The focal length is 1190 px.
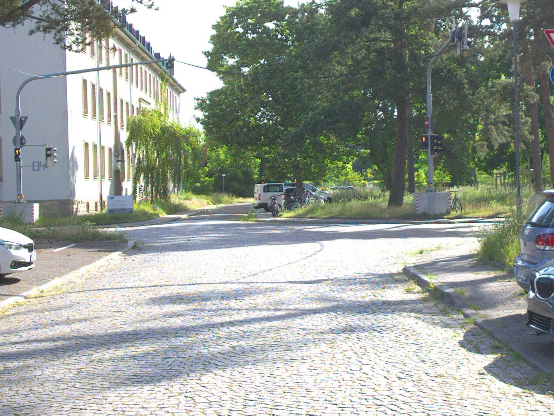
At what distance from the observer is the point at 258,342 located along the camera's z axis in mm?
11426

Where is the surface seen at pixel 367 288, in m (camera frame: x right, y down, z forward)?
(1.32, 1.17, 17.26)

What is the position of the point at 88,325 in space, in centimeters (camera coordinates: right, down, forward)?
(-213, 131, 1346)

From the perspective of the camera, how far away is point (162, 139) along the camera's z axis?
79628 millimetres

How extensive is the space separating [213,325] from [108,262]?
12538mm

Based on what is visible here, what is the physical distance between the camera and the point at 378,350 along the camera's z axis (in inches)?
431

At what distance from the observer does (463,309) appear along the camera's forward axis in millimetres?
14648

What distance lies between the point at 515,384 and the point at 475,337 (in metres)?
2.83

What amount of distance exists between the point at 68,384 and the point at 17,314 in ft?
21.6

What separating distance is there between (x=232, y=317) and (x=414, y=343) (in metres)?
2.88

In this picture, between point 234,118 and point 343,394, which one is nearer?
point 343,394

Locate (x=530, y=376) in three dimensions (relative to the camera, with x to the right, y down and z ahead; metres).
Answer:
(2.08, 1.38, 9.73)

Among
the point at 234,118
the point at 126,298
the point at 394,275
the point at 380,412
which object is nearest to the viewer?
the point at 380,412

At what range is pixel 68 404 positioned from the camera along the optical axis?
8.39 metres

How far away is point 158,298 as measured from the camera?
16.3 metres

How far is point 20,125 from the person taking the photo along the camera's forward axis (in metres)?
60.9

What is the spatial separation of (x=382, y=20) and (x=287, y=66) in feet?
47.9

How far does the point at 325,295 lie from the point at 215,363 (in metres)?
6.39

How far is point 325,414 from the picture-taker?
307 inches

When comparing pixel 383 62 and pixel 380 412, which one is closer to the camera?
pixel 380 412

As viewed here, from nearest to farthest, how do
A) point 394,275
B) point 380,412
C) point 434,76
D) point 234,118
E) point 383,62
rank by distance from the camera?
point 380,412 → point 394,275 → point 434,76 → point 383,62 → point 234,118

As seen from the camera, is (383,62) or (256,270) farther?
(383,62)

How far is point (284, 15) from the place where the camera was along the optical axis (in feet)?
230
